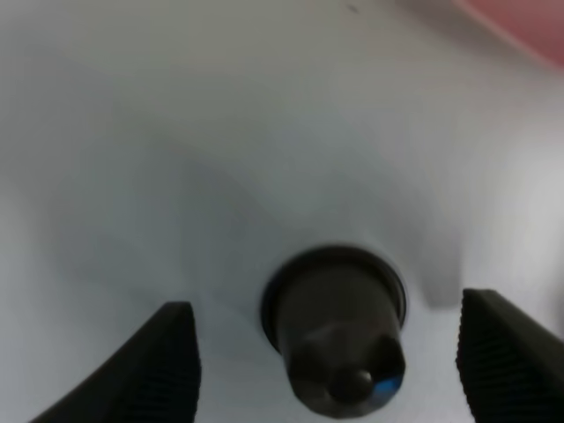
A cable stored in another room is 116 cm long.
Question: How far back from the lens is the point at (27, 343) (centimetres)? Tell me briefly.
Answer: The depth of the point at (27, 343) is 12.7 cm.

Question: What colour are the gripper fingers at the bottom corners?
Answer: Black

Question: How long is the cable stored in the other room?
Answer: 116 cm

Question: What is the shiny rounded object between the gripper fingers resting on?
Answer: It is resting on a pale grey surface.

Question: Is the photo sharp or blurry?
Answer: The photo is rather blurry, with soft edges and little fine detail.

